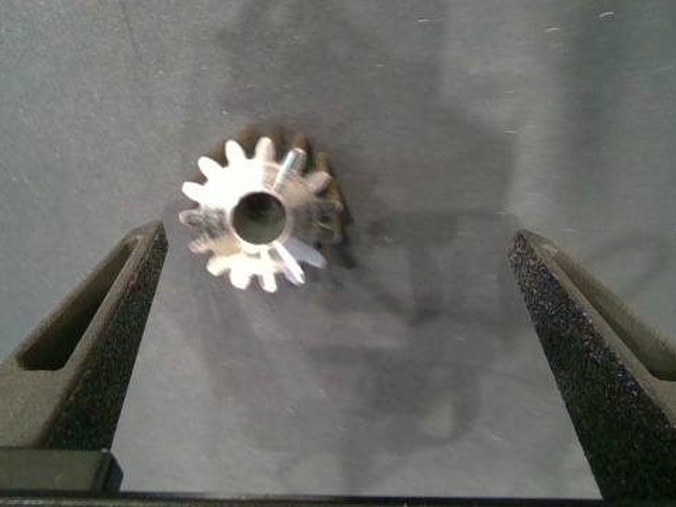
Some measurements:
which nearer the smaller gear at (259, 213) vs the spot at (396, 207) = smaller gear at (259, 213)
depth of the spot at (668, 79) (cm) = 13.9
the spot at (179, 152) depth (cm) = 13.9
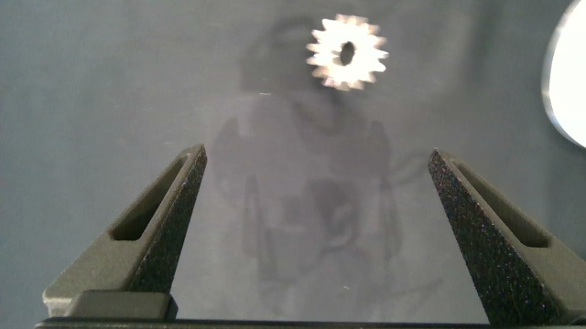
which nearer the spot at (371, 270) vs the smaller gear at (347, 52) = smaller gear at (347, 52)
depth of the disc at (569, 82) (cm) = 20.5
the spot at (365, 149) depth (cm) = 22.4
